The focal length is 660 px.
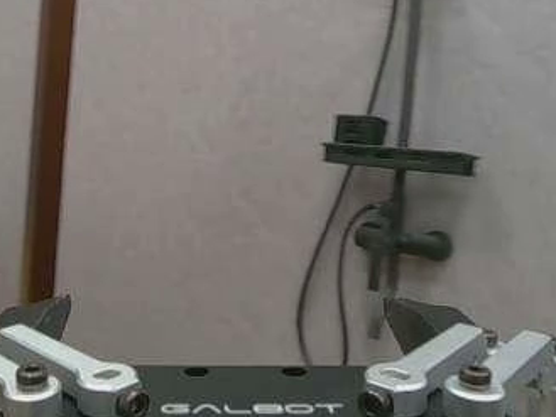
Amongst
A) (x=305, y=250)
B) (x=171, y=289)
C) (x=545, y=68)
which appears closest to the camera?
(x=545, y=68)

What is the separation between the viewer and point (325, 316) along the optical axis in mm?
1488

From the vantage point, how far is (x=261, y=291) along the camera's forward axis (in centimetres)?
156.7

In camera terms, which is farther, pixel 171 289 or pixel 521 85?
pixel 171 289

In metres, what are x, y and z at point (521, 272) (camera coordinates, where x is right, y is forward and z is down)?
(0.441, 1.284, 0.115)

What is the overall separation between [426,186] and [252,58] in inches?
20.15

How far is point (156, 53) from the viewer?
1.72 metres

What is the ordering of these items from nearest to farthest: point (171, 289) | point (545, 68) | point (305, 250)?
1. point (545, 68)
2. point (305, 250)
3. point (171, 289)

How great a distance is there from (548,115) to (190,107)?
0.83m

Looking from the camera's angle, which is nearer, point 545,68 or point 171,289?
point 545,68

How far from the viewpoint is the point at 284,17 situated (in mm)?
1515

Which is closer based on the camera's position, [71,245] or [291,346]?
[291,346]

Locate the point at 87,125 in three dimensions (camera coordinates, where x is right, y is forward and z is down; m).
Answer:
(-0.554, 1.863, -0.240)

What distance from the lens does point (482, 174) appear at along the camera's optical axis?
1.31 m

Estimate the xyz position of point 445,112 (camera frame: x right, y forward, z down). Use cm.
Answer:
(32.6, 134.2, -19.2)

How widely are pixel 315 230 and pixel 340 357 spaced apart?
0.28 metres

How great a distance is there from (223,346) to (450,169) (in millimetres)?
713

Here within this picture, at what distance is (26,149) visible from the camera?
1987mm

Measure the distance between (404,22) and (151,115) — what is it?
0.71 m

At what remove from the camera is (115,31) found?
5.903ft

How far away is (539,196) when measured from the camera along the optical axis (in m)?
1.26

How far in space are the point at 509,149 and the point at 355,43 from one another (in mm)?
386

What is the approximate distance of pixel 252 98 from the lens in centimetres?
156.5
